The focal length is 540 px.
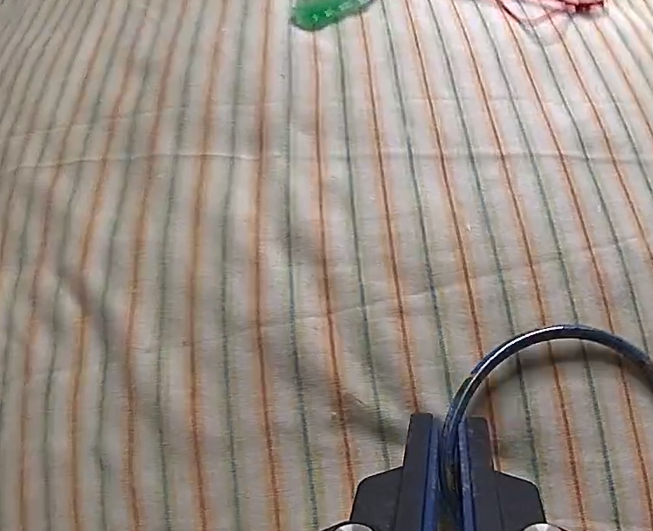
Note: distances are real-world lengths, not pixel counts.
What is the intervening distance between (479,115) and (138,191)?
0.362ft

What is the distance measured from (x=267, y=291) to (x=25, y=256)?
0.08 metres

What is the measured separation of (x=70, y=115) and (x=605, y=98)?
193mm

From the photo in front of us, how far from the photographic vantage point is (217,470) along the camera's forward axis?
12.4cm

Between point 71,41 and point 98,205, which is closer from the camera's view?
point 98,205

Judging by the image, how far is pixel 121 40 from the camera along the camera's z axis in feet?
0.65

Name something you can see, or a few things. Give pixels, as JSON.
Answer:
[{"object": "thin blue bangle", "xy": [651, 380]}]

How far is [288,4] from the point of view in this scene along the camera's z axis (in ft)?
0.65

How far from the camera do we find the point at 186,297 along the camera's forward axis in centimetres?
14.4

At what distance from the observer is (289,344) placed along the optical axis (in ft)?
0.45

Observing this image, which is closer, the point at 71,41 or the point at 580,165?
the point at 580,165

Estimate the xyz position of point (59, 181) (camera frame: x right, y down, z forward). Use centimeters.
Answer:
(-9.2, -2.9, 16.7)

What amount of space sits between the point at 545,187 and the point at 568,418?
0.07m

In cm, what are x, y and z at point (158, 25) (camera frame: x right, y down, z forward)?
(-7.3, -9.7, 20.0)

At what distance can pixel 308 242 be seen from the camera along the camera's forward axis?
148 mm

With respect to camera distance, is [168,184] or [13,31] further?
[13,31]

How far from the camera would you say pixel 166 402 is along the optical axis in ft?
0.43

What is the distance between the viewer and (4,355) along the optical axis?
141 mm
